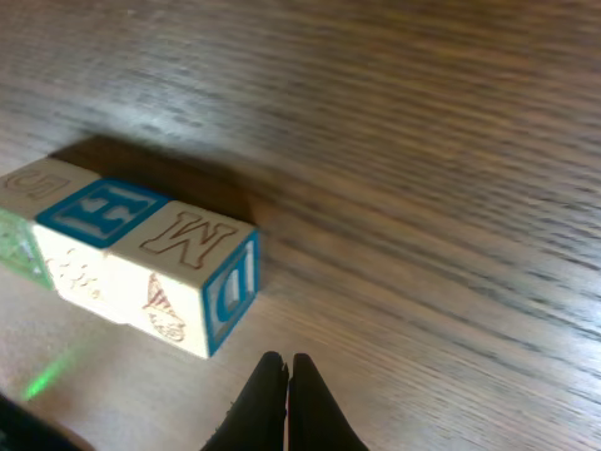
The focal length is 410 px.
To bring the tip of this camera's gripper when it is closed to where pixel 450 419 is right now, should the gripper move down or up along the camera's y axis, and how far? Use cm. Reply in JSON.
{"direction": "down", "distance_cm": 2.7}

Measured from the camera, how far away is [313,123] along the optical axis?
0.312 feet

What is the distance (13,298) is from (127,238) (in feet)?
0.592

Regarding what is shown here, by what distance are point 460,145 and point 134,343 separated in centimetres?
17.7

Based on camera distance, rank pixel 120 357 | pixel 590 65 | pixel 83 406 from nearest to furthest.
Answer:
pixel 590 65 → pixel 120 357 → pixel 83 406

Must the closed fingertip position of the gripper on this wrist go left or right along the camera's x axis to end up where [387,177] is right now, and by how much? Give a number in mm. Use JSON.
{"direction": "right", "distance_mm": 24}

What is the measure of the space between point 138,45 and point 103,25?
1.2 centimetres

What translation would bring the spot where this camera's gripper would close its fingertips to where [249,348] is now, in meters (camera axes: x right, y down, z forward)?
(-0.016, 0.013, 0.061)

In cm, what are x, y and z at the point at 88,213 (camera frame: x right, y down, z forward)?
(-6.3, -0.3, 11.7)

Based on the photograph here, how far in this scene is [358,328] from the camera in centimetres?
12.5

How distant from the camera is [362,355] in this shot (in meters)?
0.131

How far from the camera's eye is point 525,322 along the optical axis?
0.100 metres

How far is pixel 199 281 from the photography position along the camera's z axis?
99mm

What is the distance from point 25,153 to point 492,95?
159 mm

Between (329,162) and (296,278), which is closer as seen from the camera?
(329,162)

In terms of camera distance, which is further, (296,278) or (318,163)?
(296,278)

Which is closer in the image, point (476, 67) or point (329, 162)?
point (476, 67)

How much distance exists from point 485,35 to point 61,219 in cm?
11.5

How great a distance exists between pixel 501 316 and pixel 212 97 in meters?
0.091

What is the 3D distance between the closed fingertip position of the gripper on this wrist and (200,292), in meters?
0.028

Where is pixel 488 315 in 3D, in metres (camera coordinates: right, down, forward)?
(0.047, 0.023, 0.104)

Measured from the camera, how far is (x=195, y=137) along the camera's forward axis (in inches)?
4.40

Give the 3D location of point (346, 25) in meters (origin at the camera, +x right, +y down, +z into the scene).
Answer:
(0.009, -0.040, 0.081)

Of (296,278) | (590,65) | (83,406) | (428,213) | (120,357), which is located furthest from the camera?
(83,406)

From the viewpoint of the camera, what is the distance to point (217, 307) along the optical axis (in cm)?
10.7

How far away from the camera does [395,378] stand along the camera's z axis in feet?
0.429

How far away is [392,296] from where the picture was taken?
0.371 feet
